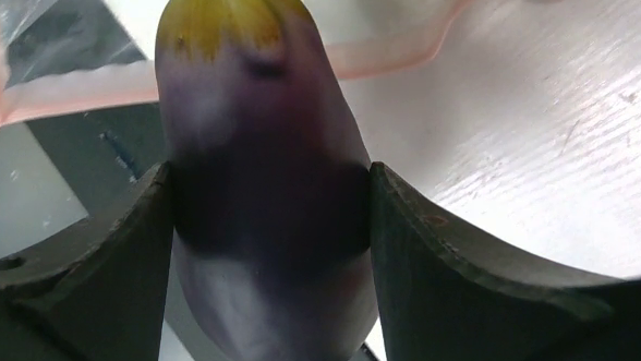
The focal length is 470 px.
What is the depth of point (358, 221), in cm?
12.9
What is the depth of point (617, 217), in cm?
17.7
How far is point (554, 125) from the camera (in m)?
0.181
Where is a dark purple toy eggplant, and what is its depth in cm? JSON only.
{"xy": [263, 179], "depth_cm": 11.6}
